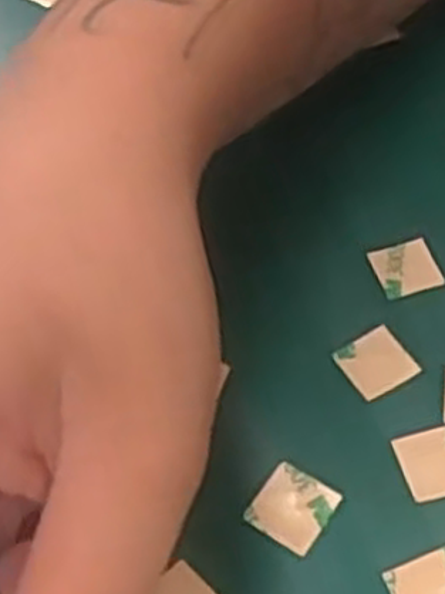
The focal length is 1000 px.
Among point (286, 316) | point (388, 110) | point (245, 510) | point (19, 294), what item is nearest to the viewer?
point (19, 294)

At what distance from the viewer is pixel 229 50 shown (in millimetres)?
201

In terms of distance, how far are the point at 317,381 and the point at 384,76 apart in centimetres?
10.6

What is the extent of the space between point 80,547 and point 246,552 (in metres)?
0.065

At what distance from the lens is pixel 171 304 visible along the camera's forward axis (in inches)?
6.46

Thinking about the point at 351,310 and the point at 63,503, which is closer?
the point at 63,503

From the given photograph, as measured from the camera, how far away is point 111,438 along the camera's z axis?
15.6cm

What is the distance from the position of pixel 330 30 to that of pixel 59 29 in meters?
0.079

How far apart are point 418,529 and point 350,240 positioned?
0.076m

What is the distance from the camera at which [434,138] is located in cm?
27.8

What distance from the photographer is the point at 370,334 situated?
0.239m

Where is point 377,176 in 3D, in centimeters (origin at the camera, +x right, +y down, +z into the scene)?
(4.2, -3.3, 27.0)

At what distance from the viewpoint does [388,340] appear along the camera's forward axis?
239mm

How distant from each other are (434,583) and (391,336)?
5.8 cm

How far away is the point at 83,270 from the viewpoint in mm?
160

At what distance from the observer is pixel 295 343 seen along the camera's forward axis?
239mm

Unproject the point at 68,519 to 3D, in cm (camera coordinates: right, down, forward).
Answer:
(-2.3, 3.2, 15.4)

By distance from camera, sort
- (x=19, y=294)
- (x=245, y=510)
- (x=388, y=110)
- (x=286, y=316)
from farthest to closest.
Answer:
(x=388, y=110), (x=286, y=316), (x=245, y=510), (x=19, y=294)

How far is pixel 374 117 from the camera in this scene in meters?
0.282

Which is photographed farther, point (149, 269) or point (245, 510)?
point (245, 510)

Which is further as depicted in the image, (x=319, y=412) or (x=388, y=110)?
(x=388, y=110)

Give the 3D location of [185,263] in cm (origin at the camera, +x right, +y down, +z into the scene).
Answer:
(-0.6, -0.6, 17.1)
